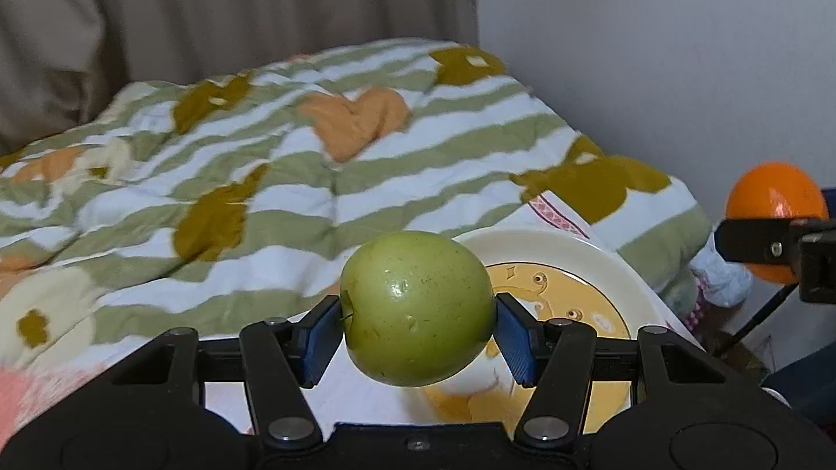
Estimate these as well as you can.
* **range to the green apple at (x=417, y=294):** 12.3 cm
* **the green apple at (x=417, y=294) width estimate:** 4.7 cm
